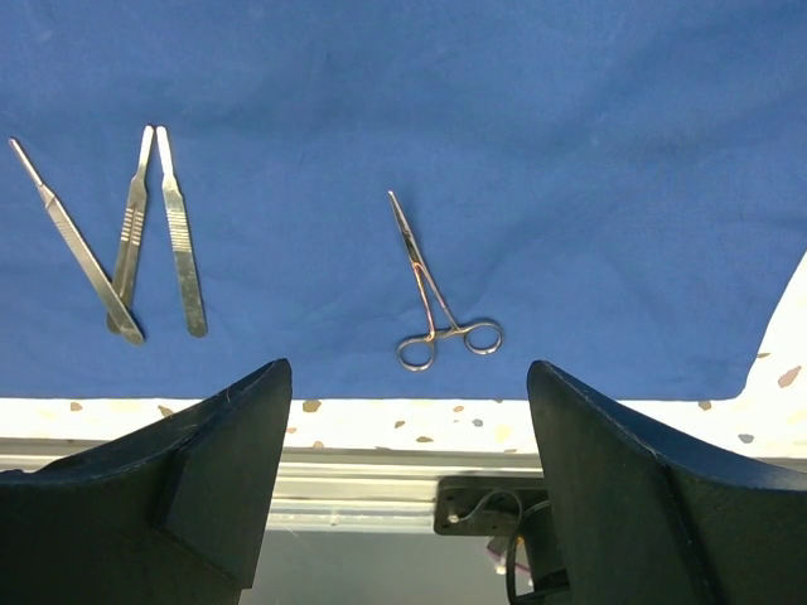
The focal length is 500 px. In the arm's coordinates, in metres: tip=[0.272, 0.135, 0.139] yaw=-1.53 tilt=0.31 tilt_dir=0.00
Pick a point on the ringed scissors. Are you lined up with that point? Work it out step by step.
Ringed scissors: at (419, 265)
Going straight down, the gripper lands at: (408, 215)
Gap right in the image ~ 0.005 m
Gap up in the image ~ -0.028 m
Image right, in the arm's axes = (cos(yaw), sin(yaw)) = (cos(-1.53), sin(-1.53)) = (0.041, -0.999)
Image up, in the arm's axes = (-sin(yaw), cos(yaw)) = (0.999, 0.041)
Move = gap right * image right + gap up * image up = 0.005 * (0.041, -0.999) + (-0.028) * (0.999, 0.041) = (-0.028, -0.006) m
New position = tip + move = (0.272, 0.135) + (-0.028, -0.006) = (0.244, 0.129) m
Length of the move = sqrt((-0.028)**2 + (-0.006)**2) = 0.029 m
Lined up (within 0.02 m)? 0.029 >= 0.02, so no
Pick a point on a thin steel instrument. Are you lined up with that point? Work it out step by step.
Thin steel instrument: at (57, 213)
Going straight down, the gripper lands at: (408, 215)
Gap right in the image ~ -0.179 m
Gap up in the image ~ 0.003 m
Image right, in the arm's axes = (cos(yaw), sin(yaw)) = (cos(-1.53), sin(-1.53)) = (0.041, -0.999)
Image up, in the arm's axes = (-sin(yaw), cos(yaw)) = (0.999, 0.041)
Move = gap right * image right + gap up * image up = -0.179 * (0.041, -0.999) + 0.003 * (0.999, 0.041) = (-0.004, 0.179) m
New position = tip + move = (0.272, 0.135) + (-0.004, 0.179) = (0.268, 0.314) m
Length of the move = sqrt((-0.004)**2 + 0.179**2) = 0.179 m
Lined up (within 0.02 m)? 0.179 >= 0.02, so no
